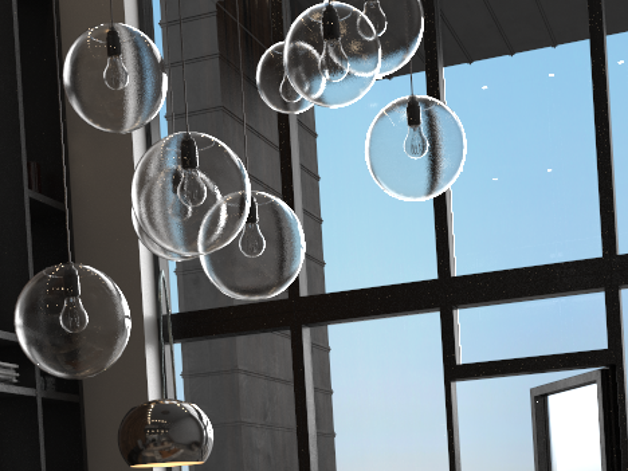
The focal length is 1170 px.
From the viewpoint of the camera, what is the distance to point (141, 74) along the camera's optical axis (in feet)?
9.17

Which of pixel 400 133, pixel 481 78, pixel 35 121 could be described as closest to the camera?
pixel 400 133

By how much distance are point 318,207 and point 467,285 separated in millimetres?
1013

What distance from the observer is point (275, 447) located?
6.61m

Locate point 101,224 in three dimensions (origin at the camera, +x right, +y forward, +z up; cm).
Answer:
(-122, 696, 5)

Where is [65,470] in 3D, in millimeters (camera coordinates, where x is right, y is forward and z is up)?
(-1447, 6702, -1331)

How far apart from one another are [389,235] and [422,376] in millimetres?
798

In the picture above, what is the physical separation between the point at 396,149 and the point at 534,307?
12.0 ft

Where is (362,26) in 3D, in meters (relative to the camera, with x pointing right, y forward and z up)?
(0.09, 2.33, 0.37)

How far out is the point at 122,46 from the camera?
2.79 m

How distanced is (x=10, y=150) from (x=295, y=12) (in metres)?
1.78

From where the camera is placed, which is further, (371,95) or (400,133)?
(371,95)

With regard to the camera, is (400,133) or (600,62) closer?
(400,133)

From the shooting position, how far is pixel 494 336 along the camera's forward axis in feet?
20.7

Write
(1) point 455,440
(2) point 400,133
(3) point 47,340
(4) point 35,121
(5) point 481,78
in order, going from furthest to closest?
(4) point 35,121
(5) point 481,78
(1) point 455,440
(2) point 400,133
(3) point 47,340

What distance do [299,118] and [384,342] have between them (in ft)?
4.50

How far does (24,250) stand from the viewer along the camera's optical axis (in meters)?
6.53

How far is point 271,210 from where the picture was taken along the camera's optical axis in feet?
8.61

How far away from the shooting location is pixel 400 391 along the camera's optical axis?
6.43 metres

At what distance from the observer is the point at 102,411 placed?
22.1 feet

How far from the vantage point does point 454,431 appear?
20.3 ft

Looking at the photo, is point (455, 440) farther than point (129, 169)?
No

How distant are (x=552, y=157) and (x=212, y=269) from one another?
4085 millimetres
